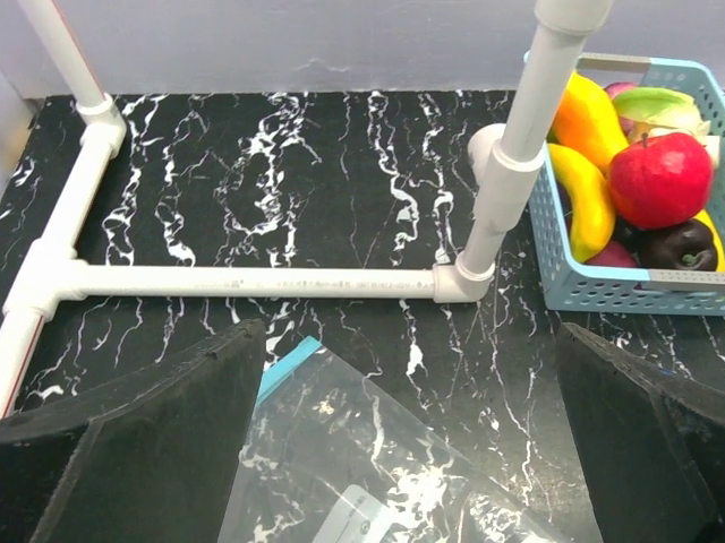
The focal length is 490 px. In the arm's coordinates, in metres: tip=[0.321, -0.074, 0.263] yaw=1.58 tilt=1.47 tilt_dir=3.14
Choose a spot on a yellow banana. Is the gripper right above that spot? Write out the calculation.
Yellow banana: pixel (581, 197)
Spot straight below the gripper: (382, 491)
Offset right in the image ≈ 0.160 m
Offset up in the image ≈ 0.222 m
Image right, in the arm's axes = (cos(yaw), sin(yaw)) = (cos(1.58), sin(1.58)) = (-0.009, 1.000)
Image up, in the arm's axes = (-sin(yaw), cos(yaw)) = (-1.000, -0.009)
Move = offset right × image right + offset up × image up = 0.160 × (-0.009, 1.000) + 0.222 × (-1.000, -0.009) = (-0.223, 0.158) m
New position = tip + move = (0.321, -0.074) + (-0.223, 0.158) = (0.098, 0.084) m
Length of the move = √((-0.223)² + 0.158²) = 0.273 m
Lined up (within 0.02 m)? 0.273 ≥ 0.02, so no
